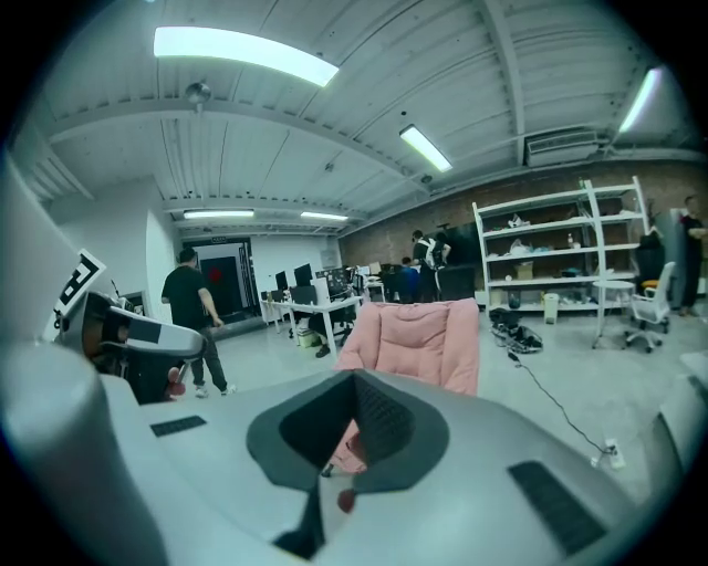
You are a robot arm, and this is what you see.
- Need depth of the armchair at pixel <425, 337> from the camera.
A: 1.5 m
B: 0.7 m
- B
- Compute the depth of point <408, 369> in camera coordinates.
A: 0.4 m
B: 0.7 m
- B
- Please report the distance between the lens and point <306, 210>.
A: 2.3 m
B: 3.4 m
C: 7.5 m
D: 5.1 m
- B
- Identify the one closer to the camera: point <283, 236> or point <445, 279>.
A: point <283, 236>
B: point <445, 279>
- B
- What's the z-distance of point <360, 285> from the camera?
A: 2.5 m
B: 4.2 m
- A
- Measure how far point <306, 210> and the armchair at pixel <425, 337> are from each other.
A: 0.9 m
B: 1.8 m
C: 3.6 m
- C
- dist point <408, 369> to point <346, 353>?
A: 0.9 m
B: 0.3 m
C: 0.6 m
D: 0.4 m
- B
